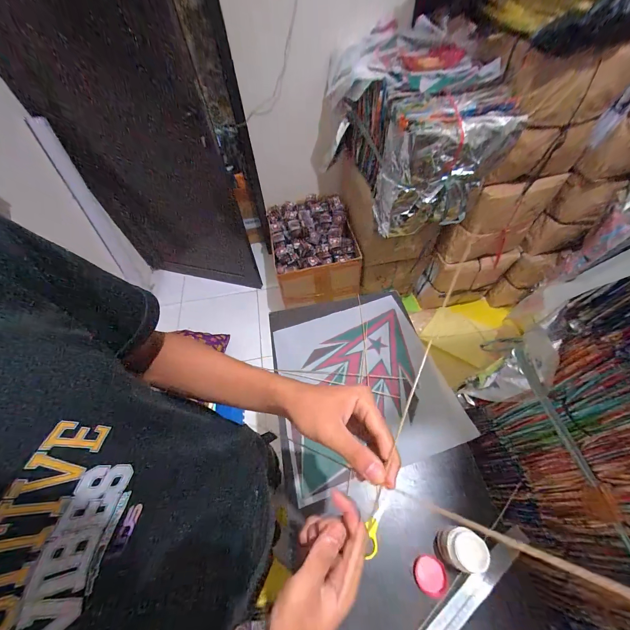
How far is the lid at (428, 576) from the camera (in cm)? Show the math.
Opposite edges: (431, 554), (431, 597)
Actual size ≈ 7.5 cm
Apparent size = 597 − 554 = 43 px
Focal length ≈ 270 px
Depth = focal length × actual size ÷ apparent size = 270 × 7.5 ÷ 43 = 47.1 cm
